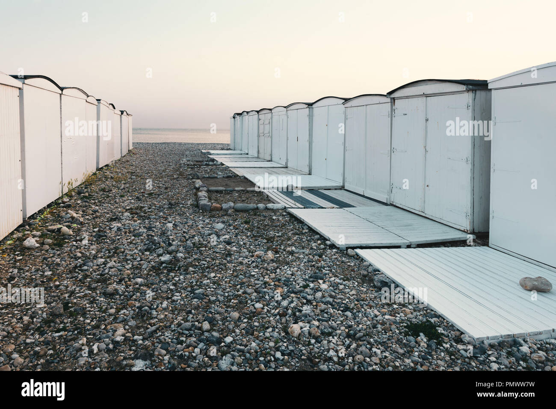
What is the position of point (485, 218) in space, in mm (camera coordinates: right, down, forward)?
(3270, 226, 6578)

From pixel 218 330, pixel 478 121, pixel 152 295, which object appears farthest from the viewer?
pixel 478 121

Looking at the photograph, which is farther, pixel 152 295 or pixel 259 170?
pixel 259 170

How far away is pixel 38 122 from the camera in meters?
7.86

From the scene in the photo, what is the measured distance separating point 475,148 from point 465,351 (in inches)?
160

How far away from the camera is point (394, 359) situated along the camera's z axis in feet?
10.8

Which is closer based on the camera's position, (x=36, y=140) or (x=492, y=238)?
(x=492, y=238)

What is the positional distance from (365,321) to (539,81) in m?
3.59

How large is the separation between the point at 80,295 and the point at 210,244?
223 centimetres

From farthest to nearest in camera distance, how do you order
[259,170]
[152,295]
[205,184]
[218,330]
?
1. [259,170]
2. [205,184]
3. [152,295]
4. [218,330]

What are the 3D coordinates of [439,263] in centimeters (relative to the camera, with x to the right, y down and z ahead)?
(207, 76, 534)

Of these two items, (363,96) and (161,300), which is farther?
(363,96)

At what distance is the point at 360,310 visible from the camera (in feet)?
13.6

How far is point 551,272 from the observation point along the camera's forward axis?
492 cm

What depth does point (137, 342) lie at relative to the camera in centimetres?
350

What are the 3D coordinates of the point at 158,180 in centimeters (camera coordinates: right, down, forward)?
(-399, -80, 1397)

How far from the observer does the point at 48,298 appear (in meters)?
4.33

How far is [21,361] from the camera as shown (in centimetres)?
317

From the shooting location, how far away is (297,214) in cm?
812

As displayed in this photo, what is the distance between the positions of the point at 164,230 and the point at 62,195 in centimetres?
417

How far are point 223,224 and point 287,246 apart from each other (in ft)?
5.38

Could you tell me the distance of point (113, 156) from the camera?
19.8 m

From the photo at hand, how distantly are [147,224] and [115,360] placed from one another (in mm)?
4490
